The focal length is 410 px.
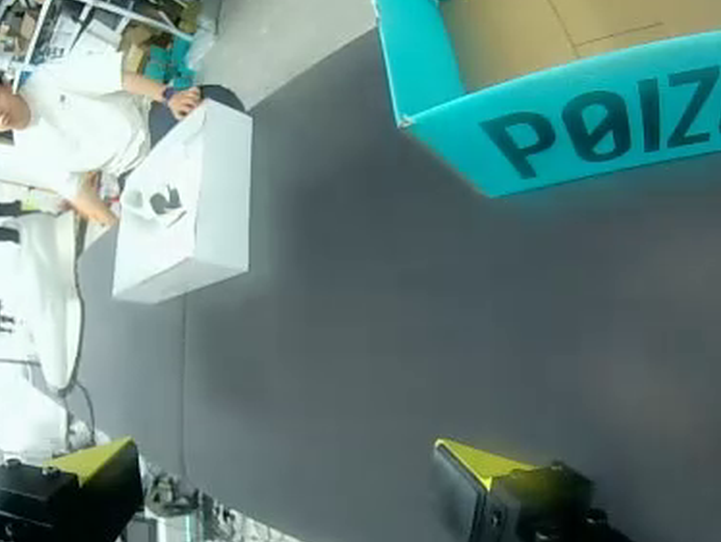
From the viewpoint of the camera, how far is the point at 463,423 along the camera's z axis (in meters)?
0.36

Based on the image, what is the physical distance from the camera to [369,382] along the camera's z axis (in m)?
0.44

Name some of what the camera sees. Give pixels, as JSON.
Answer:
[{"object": "teal box", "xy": [633, 47]}]

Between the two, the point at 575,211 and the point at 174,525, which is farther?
the point at 174,525

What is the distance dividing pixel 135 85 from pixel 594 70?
1391 millimetres

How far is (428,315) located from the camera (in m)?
0.41

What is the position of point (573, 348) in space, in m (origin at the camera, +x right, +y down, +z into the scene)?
(0.187, 0.062, 0.314)

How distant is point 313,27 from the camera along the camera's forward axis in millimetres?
1947

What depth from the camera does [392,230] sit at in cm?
45.7

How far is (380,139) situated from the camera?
1.596 ft

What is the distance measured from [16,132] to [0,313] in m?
0.78

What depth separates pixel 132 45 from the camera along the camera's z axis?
260.9 cm

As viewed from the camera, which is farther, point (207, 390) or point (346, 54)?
point (207, 390)

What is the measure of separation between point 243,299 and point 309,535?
362mm

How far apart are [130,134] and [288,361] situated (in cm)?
122.6

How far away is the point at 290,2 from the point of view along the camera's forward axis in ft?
7.04

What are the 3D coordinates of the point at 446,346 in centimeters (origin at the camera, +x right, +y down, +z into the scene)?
(8.6, 7.2, 39.2)

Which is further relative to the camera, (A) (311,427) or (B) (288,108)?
(B) (288,108)
